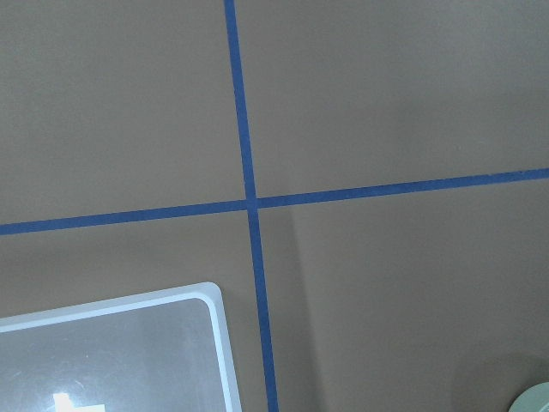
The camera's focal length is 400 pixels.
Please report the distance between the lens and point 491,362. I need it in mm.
about 387 millimetres
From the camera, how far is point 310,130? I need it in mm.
about 383 millimetres
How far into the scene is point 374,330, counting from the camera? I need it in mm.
about 384 millimetres
